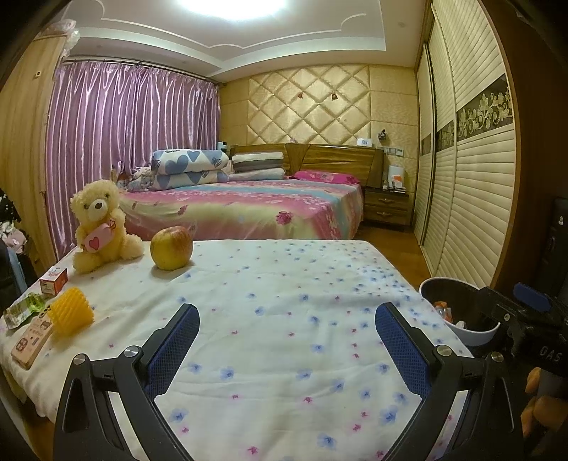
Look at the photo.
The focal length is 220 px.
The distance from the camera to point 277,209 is eighty-six centimetres.
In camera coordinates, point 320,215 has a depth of eighty-nine centimetres.
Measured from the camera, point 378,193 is two hundred twenty-nine centimetres away.
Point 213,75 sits two hundred fifty-six centimetres from the camera.
